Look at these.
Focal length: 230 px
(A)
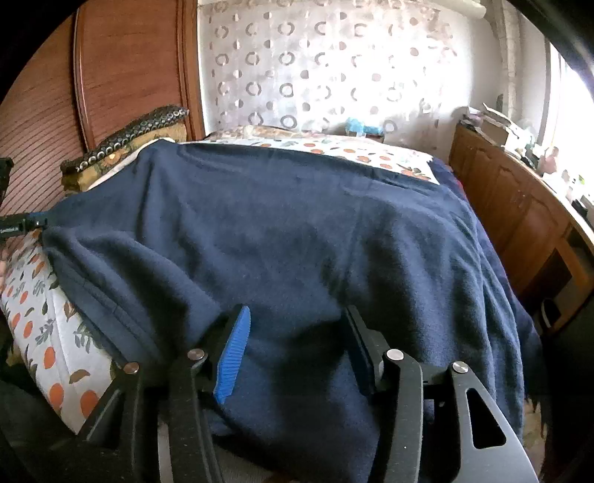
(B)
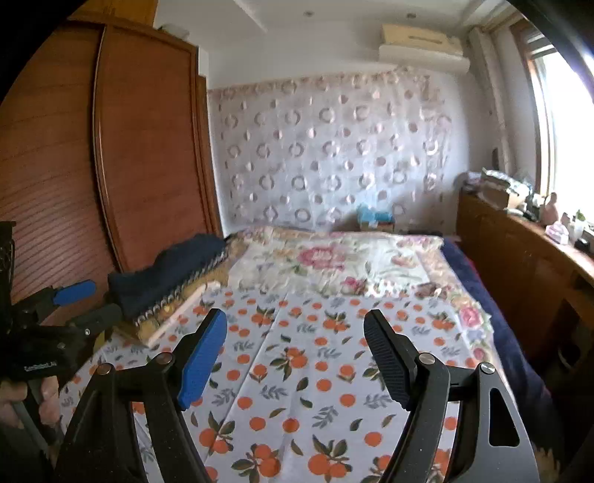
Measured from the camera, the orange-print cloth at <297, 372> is 0.312 meters away.
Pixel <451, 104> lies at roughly 1.402 meters from the camera.
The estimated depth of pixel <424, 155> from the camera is 1.681 meters.
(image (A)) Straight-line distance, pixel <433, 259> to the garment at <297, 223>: 0.103 meters.
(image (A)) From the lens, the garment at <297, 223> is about 0.175 meters away.
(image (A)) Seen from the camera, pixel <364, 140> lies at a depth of 1.331 meters.
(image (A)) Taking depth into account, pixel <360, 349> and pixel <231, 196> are 0.176 meters apart.
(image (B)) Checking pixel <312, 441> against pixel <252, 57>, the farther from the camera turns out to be pixel <252, 57>.
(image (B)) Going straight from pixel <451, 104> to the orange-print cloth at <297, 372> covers 2.341 meters.
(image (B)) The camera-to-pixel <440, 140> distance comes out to 1.582 meters.
